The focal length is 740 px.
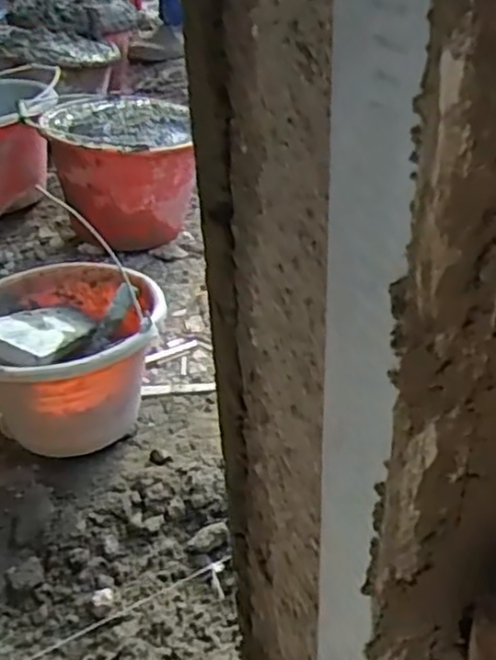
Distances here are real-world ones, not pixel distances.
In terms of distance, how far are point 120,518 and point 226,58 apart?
675 millimetres

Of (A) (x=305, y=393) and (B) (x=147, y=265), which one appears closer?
(A) (x=305, y=393)

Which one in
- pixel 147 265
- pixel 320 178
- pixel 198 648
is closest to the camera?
pixel 320 178

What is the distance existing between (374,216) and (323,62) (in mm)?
69

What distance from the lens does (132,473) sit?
0.89 metres

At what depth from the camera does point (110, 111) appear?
1282 mm

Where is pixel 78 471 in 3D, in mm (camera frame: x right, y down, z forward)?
(-205, 170, 918)

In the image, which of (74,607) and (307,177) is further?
(74,607)

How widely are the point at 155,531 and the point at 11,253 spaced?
70.6 centimetres

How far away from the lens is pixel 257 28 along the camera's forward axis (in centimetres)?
22.8

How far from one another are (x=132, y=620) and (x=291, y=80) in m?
0.65

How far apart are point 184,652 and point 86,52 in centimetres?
130.9

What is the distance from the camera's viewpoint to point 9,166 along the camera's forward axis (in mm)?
1377

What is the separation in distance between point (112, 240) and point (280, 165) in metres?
1.06

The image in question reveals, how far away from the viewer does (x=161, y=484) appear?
2.836 ft

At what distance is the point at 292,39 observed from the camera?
21.5 centimetres

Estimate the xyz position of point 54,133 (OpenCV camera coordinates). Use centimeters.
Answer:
(-31.0, -31.5, 117.4)

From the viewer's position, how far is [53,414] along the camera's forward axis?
858mm

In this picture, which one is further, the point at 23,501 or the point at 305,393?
the point at 23,501

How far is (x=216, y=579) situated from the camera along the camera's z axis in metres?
0.77

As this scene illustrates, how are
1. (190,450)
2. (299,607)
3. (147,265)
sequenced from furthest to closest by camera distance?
(147,265)
(190,450)
(299,607)

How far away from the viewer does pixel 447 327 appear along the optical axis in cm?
17.8

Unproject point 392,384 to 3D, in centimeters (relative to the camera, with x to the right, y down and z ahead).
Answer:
(3.5, 1.3, 18.0)
